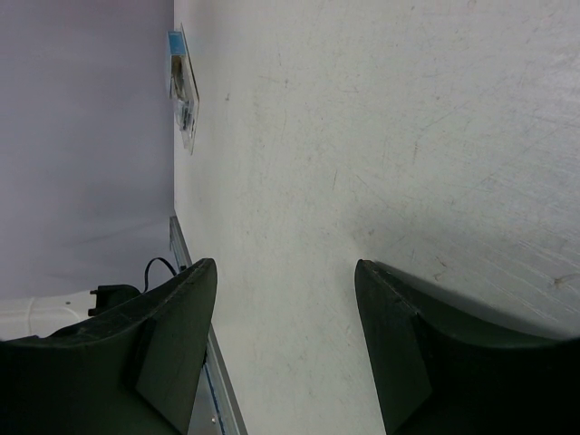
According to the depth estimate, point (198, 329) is 4.9 in from the camera.
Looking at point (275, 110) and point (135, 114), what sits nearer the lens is point (275, 110).
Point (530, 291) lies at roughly 3.5 in from the camera.
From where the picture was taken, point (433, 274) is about 4.6 in away.
